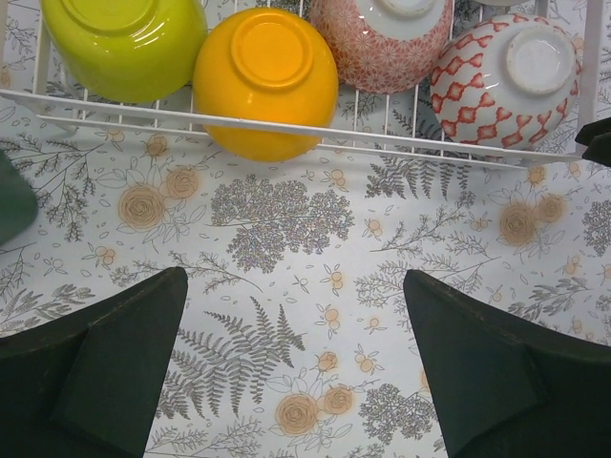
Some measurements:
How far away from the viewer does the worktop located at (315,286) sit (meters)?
0.351
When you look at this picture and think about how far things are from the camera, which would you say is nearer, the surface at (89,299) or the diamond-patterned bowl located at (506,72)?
diamond-patterned bowl located at (506,72)
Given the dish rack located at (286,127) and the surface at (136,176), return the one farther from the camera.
surface at (136,176)
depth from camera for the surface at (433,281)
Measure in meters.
0.127
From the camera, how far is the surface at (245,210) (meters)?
0.341
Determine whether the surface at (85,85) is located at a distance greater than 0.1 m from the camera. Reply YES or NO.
YES
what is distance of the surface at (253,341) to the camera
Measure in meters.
0.343
